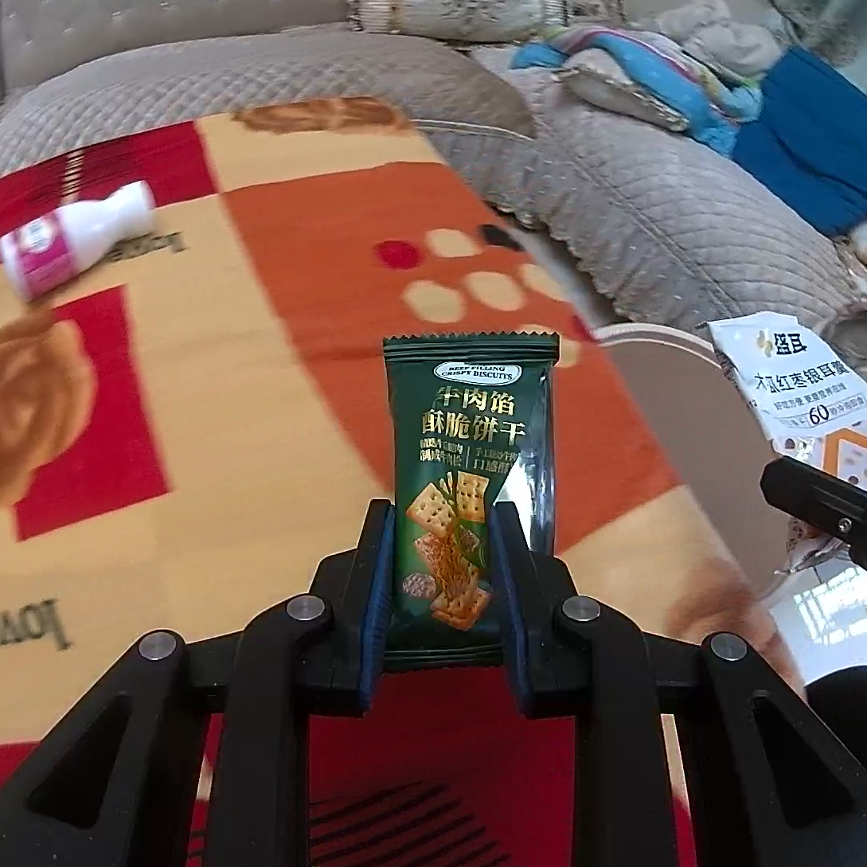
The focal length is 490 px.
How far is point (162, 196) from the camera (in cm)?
31.2
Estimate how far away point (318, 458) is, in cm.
21.0
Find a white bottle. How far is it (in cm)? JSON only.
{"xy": [69, 240], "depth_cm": 22.6}
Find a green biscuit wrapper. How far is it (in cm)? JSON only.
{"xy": [471, 399], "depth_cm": 12.4}
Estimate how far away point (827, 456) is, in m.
0.144
